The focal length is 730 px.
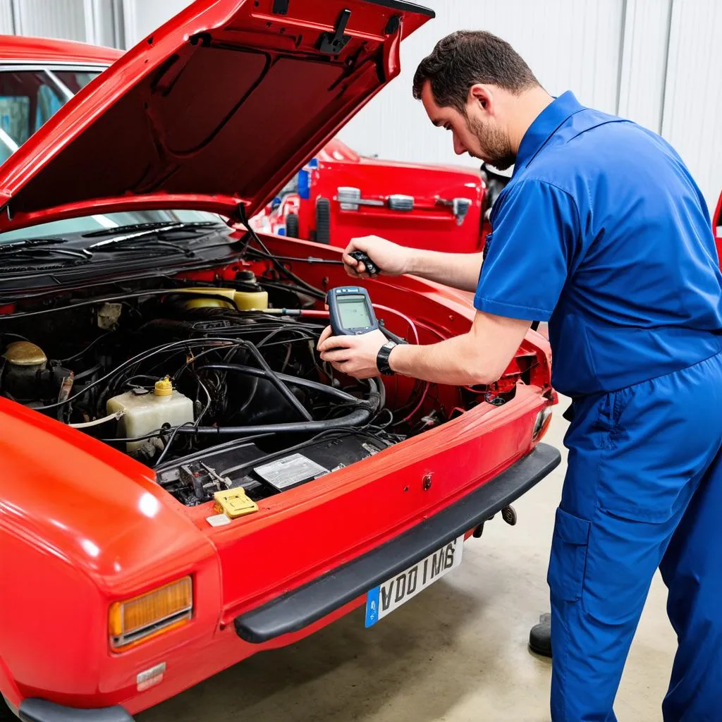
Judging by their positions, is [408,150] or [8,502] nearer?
[8,502]

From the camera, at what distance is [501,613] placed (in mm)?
2488

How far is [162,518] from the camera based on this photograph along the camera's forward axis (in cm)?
132

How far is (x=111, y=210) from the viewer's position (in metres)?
2.41

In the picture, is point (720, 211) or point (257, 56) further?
point (720, 211)

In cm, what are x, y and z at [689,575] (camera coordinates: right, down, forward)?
(79, 51, 174)

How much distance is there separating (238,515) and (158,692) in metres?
0.35

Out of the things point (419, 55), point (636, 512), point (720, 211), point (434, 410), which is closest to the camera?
point (636, 512)

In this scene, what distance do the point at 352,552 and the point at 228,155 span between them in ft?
5.07

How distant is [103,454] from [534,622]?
1.63 m

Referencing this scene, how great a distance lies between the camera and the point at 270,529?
1397 mm

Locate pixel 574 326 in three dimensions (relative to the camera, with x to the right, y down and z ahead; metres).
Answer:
(0.47, -0.08, 1.60)

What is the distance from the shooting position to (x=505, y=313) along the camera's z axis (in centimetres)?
147

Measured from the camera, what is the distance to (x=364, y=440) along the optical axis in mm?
1967

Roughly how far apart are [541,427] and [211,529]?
4.02 ft

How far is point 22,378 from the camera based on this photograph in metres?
1.96

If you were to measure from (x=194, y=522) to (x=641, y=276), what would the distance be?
1023 millimetres

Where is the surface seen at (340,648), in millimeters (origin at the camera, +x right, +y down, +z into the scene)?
(-62, 892, 2254)

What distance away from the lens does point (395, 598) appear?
1.73 metres

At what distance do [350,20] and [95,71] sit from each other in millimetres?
1123

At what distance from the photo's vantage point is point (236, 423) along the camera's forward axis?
211cm

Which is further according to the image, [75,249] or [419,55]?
[419,55]

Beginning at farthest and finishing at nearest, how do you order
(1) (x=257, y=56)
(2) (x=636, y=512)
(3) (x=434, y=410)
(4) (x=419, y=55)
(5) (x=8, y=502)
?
(4) (x=419, y=55) > (3) (x=434, y=410) > (1) (x=257, y=56) > (2) (x=636, y=512) > (5) (x=8, y=502)
